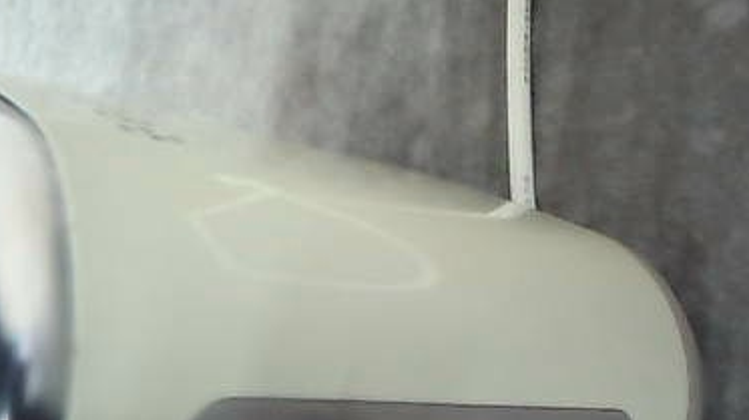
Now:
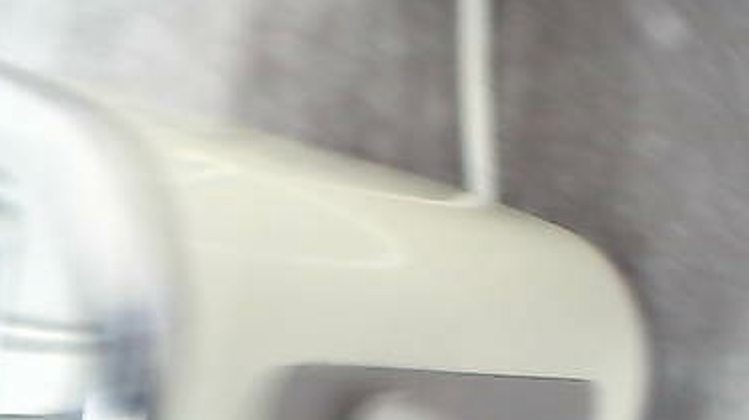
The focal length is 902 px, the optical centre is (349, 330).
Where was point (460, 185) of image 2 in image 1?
[503, 192]
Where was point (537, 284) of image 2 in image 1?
[560, 293]
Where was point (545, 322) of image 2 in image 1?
[568, 336]
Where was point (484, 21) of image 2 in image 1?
[530, 14]
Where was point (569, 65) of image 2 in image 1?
[620, 57]
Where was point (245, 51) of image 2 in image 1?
[291, 59]
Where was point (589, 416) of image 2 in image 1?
out of view
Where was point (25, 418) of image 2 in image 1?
out of view
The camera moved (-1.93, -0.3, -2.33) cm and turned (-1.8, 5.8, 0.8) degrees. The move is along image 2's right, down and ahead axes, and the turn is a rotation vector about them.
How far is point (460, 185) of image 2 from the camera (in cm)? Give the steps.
In image 1: (503, 192)
Lens distortion: small
With the camera's turn undone = (503, 192) rotated by (1.8, -5.8, -0.8) degrees = (409, 163)
Shift in x = 409 − 460 = -51 px
Pixels from centre = 409 − 349 = 60 px
Depth = (focal length × move right − pixels from centre × move ahead) / shift = (902 × (-1.93) − 60 × (-2.33)) / (-51) = (-1740.86 − (-139.8)) / (-51) = -1601.06 / (-51) = 31.4 cm
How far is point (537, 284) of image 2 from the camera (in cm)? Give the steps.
In image 1: (560, 293)
Lens distortion: small
With the camera's turn undone = (560, 293) rotated by (1.8, -5.8, -0.8) degrees = (465, 263)
Shift in x = 465 − 537 = -72 px
Pixels from centre = 465 − 349 = 116 px
Depth = (focal length × move right − pixels from centre × move ahead) / shift = (902 × (-1.93) − 116 × (-2.33)) / (-72) = (-1740.86 − (-270.28)) / (-72) = -1470.58 / (-72) = 20.4 cm
